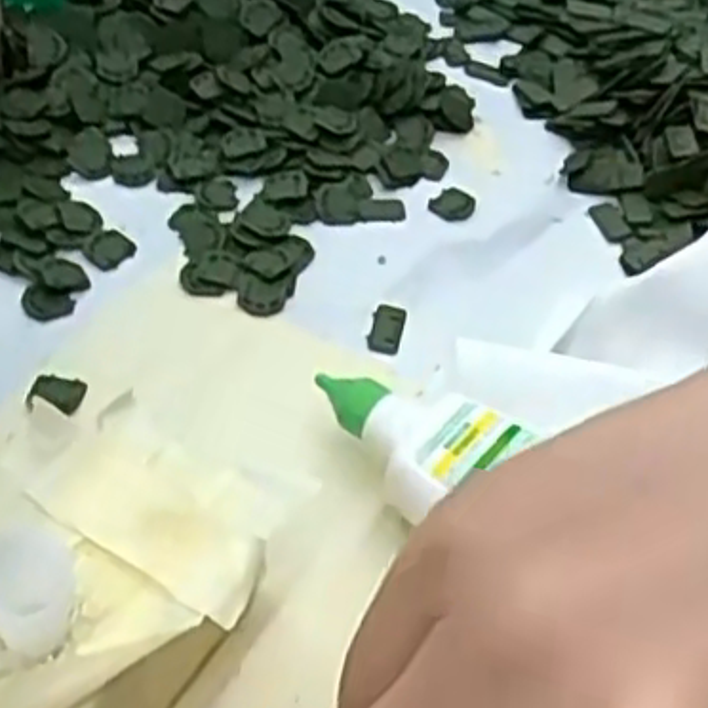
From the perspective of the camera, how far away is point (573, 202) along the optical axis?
303 millimetres

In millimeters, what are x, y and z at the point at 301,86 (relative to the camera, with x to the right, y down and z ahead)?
(-15, -75, 317)

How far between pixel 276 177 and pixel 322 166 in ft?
0.041

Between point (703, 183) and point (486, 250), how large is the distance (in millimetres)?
63

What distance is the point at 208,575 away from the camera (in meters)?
0.185

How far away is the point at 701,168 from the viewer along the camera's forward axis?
0.299 metres

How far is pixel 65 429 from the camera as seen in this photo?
20.4 centimetres

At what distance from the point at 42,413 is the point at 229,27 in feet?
0.541

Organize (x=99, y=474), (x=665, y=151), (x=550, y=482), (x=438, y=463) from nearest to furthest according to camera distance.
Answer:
1. (x=550, y=482)
2. (x=99, y=474)
3. (x=438, y=463)
4. (x=665, y=151)

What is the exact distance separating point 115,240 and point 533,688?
0.615 ft

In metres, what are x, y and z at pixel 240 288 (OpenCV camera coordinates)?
(-0.027, -0.016, 0.273)

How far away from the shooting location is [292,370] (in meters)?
0.260

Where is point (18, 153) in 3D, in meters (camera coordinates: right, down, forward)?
(-0.087, -0.052, 0.295)

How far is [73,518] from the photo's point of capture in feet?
0.633

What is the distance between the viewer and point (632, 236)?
29.3 cm

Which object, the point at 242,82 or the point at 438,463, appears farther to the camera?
the point at 242,82

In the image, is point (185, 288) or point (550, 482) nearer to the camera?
point (550, 482)

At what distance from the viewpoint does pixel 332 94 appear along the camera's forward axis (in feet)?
1.027

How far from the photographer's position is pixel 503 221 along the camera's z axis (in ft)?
0.962

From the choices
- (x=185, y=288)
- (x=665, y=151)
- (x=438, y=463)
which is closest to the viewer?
(x=438, y=463)

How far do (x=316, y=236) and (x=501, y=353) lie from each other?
0.203 ft

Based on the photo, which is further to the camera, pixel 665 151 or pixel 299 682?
pixel 665 151
